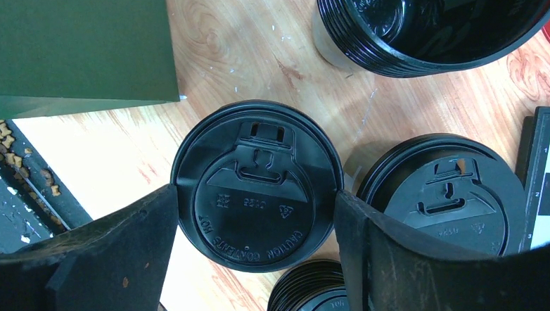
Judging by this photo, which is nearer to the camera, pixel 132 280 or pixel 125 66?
pixel 132 280

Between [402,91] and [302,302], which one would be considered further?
[402,91]

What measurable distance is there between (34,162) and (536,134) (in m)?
0.409

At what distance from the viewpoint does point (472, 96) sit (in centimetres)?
24.9

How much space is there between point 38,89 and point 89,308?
0.213ft

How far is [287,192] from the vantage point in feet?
0.472

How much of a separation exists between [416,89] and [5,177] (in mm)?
342

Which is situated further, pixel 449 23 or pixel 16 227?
pixel 16 227

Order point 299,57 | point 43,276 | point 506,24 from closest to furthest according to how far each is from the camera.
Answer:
point 43,276
point 506,24
point 299,57

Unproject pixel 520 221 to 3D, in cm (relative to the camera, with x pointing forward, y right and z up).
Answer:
(15.7, 12.6, -3.4)

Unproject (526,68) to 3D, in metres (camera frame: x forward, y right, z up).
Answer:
(0.247, 0.203, 0.070)

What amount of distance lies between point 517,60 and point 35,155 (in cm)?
40.7

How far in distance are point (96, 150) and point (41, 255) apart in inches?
7.76

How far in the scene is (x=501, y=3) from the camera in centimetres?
13.3

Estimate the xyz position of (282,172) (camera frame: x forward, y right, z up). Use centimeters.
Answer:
(14.3, 0.3, -0.8)

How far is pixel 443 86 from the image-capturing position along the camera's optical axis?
0.806 feet

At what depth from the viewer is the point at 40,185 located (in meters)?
0.257

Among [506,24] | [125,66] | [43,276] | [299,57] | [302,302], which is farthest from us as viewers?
[299,57]

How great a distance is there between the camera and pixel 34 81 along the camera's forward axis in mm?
87

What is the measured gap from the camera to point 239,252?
148 millimetres

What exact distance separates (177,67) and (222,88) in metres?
0.038

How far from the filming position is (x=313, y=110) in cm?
24.3

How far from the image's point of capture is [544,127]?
23.5 centimetres
